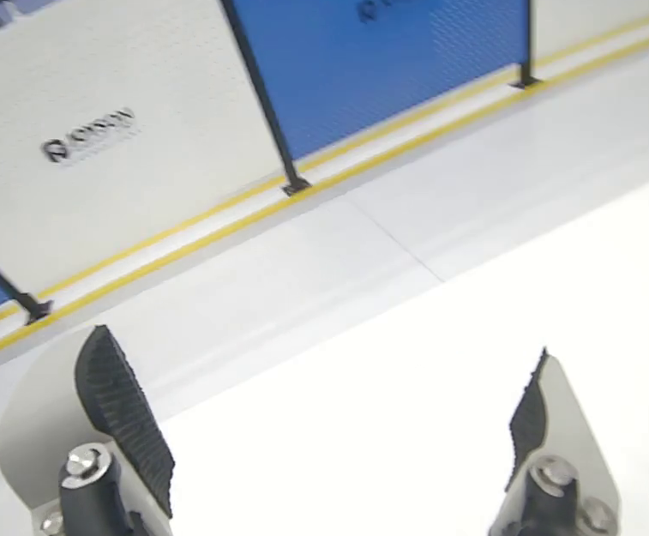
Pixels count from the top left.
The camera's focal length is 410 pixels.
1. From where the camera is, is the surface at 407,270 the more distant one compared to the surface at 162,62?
no
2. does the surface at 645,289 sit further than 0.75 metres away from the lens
no
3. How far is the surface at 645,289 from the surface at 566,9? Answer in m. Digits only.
2.56
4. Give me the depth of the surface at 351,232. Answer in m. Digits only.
1.78
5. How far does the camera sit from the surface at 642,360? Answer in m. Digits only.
0.35
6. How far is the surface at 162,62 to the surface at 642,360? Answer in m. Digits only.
1.97
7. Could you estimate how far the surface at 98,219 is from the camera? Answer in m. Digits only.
2.01
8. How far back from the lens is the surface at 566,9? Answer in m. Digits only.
2.31
